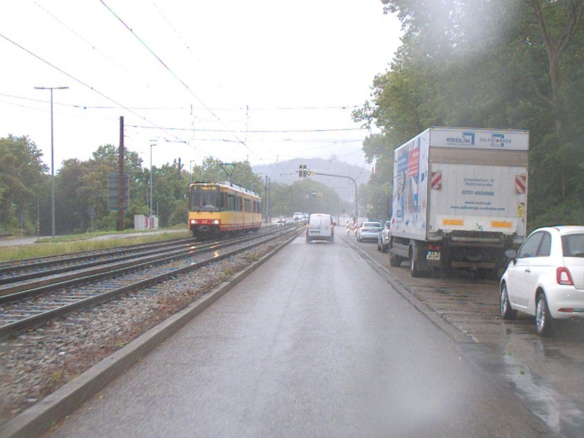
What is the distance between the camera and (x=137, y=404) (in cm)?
725

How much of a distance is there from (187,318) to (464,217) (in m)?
11.1

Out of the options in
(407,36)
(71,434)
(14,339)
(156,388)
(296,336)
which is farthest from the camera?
(407,36)

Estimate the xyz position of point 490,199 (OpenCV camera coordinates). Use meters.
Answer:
(4.99, -0.45, 22.16)

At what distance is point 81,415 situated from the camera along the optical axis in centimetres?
684

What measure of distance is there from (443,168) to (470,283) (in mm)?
2882

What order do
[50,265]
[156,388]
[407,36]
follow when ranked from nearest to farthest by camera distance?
[156,388]
[50,265]
[407,36]

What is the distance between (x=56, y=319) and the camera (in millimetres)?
12348

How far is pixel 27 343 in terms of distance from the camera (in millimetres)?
10665

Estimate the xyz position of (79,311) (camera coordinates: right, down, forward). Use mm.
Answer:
(-3196, 1327, 13520)

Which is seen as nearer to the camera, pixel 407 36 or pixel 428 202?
pixel 428 202

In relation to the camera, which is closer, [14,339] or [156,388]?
[156,388]

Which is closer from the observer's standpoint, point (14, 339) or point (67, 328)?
point (14, 339)

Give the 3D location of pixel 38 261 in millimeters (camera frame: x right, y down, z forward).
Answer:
(-8408, 1340, 29712)

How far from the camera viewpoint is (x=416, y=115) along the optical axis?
68.2 meters

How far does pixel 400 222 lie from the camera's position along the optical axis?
2749cm

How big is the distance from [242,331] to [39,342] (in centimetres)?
282

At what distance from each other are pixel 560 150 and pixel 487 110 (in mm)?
5794

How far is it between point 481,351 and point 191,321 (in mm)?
11006

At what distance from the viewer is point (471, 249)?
22.5 meters

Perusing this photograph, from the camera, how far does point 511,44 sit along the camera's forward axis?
1425 inches

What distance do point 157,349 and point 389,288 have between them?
41.0 ft

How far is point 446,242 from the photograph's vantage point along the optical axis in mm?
22158
